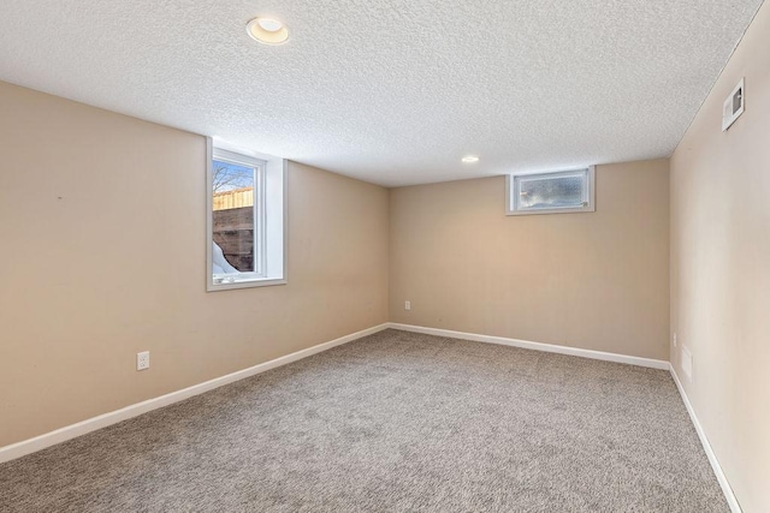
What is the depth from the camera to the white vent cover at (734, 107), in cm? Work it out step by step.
Edge pixels: (742, 78), (722, 131)
True size parallel to the image plane ≈ 26.0 cm
Apparent size = √((742 - 722)² + (131 - 78)²) = 57 px
Focal length ≈ 360 px
Depth = focal length × true size / apparent size = 360 × 26.0 / 57 = 164.2 cm
